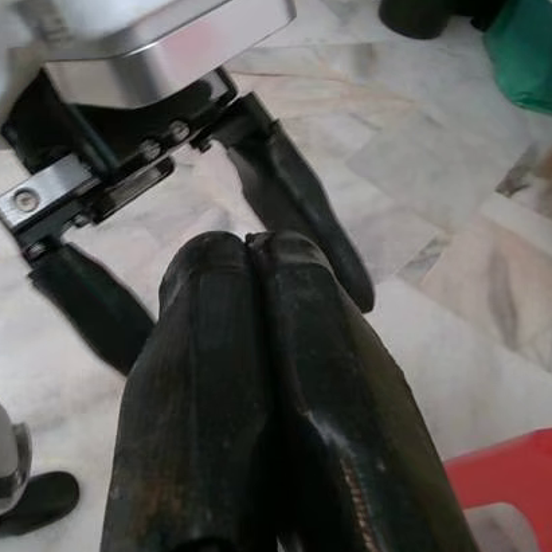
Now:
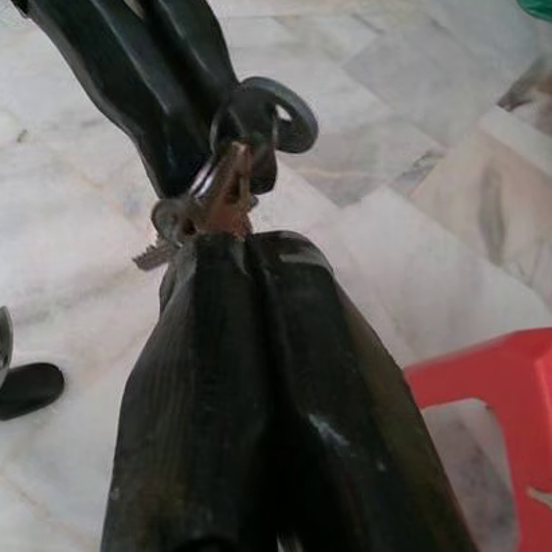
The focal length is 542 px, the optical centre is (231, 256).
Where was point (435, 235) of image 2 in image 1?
[448, 323]
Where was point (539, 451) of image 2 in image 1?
out of view
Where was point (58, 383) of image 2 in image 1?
[73, 493]
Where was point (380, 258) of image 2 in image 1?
[394, 348]
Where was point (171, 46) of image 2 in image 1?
moved
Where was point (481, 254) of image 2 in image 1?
[496, 340]
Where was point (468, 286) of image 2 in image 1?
[485, 374]
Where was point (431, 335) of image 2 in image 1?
[453, 426]
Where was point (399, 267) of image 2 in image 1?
[414, 357]
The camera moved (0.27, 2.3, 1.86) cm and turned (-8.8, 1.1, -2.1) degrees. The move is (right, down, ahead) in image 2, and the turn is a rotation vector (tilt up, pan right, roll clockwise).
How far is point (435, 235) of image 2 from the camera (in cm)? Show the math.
Same point in image 1: (448, 323)
Lens distortion: small
With the camera's turn undone = (448, 323) rotated by (8.8, -1.1, 2.1) degrees = (433, 247)
Parallax in y = 247 - 235 = 12 px
Pixels from centre = 247 - 256 = -9 px
Depth = (focal length * move down - pixels from centre * move ahead) / parallax = (542 * 2.3 - (-9) * 1.86) / 12 = (1246.6 - (-16.74)) / 12 = 1263.34 / 12 = 105.3 cm
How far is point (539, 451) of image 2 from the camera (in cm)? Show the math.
Same point in image 1: out of view, so can't triangulate
Depth ≈ 46.5 cm
